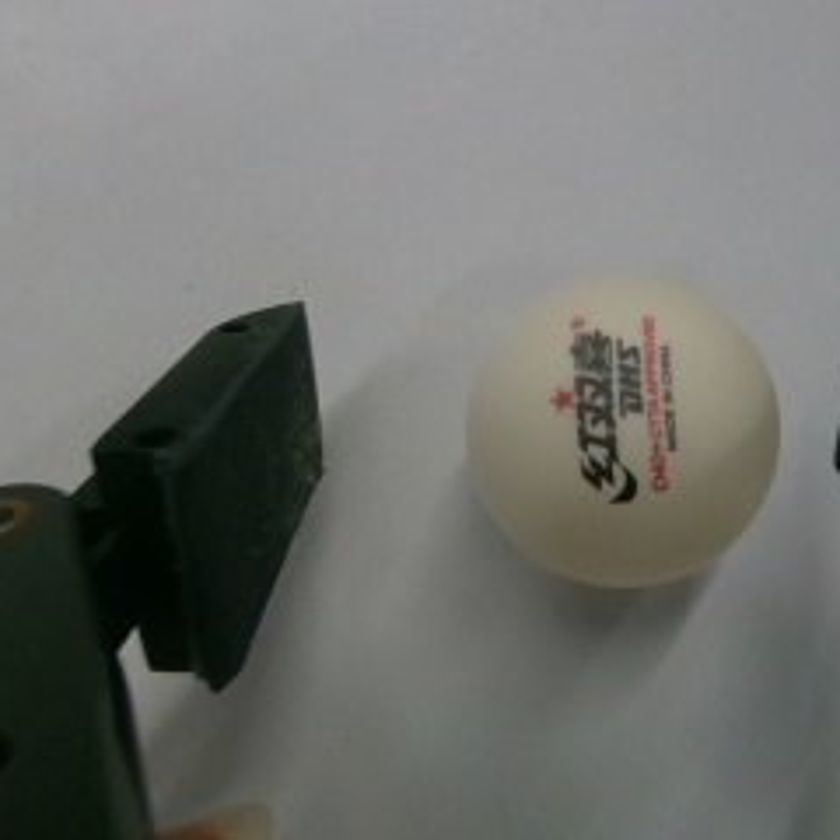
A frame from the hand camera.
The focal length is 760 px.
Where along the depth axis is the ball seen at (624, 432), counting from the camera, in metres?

0.079

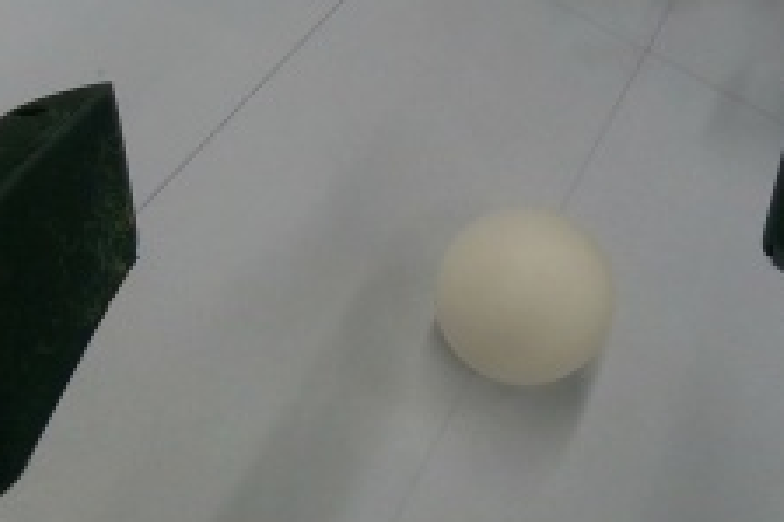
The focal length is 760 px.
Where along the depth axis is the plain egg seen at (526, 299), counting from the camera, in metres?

0.158

